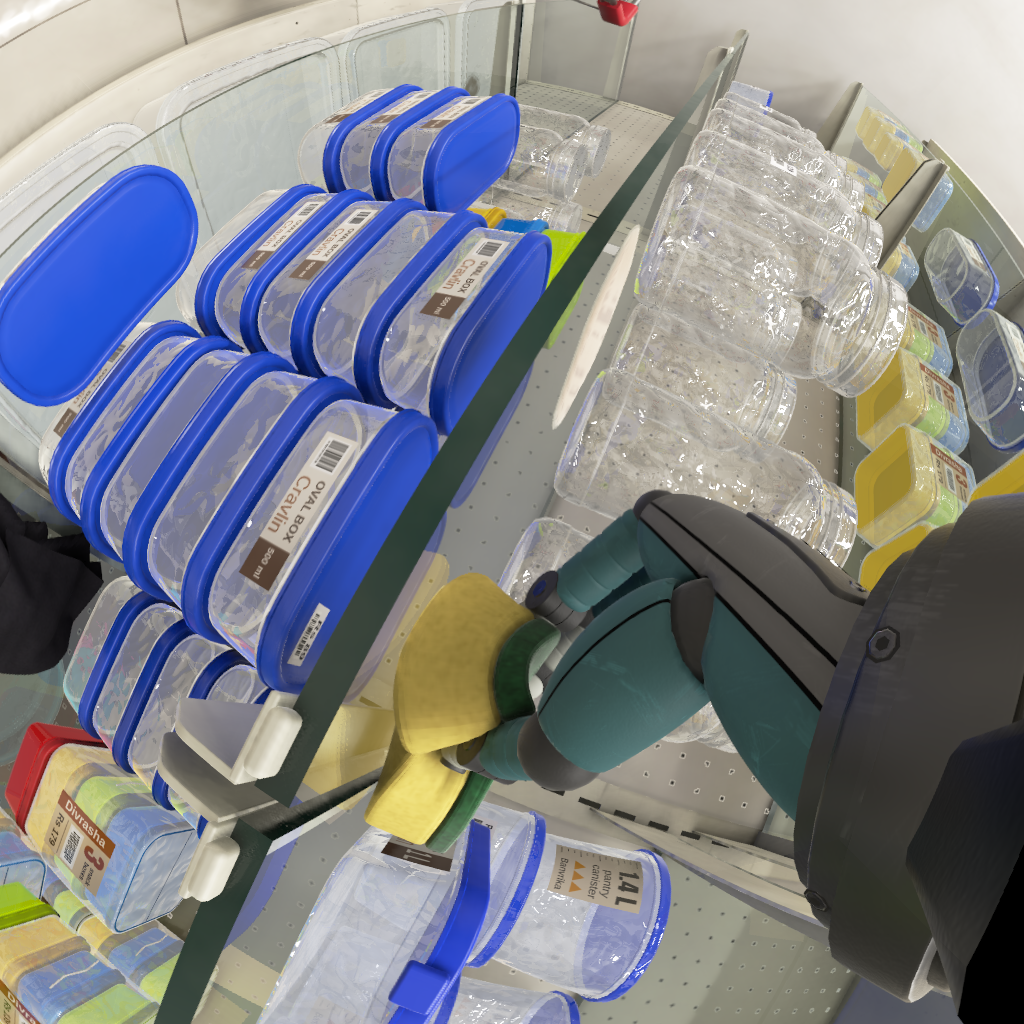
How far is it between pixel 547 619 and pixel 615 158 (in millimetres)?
1251

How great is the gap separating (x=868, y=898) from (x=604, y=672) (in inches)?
2.16

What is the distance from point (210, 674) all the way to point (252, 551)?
19.7 cm

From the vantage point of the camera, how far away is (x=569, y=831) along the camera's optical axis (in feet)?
1.322

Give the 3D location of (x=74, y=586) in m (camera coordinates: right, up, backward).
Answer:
(-0.351, -0.060, -0.273)

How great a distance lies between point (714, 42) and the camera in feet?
2.992

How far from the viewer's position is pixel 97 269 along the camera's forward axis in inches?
7.55

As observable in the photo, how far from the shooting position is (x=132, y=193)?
18.5cm

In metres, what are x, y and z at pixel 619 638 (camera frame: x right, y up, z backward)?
(0.018, -0.021, -0.077)

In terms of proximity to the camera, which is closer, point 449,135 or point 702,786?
point 449,135

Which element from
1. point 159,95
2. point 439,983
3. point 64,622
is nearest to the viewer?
point 439,983

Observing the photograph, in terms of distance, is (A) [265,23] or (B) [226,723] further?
(A) [265,23]

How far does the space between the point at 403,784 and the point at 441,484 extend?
92mm

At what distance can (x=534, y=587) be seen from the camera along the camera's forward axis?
138 mm

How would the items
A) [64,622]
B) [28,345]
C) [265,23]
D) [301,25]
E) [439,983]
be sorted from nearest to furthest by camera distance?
1. [439,983]
2. [28,345]
3. [64,622]
4. [265,23]
5. [301,25]

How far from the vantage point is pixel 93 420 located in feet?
0.788

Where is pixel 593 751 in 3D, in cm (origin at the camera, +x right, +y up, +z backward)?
(1.5, -4.3, -7.8)

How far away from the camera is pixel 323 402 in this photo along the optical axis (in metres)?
0.252

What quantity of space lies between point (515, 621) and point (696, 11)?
182.8 cm

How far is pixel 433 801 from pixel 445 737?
0.158ft

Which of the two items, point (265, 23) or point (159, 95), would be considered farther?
point (265, 23)

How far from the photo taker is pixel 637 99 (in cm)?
121.4

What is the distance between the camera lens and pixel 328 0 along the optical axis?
52.1cm
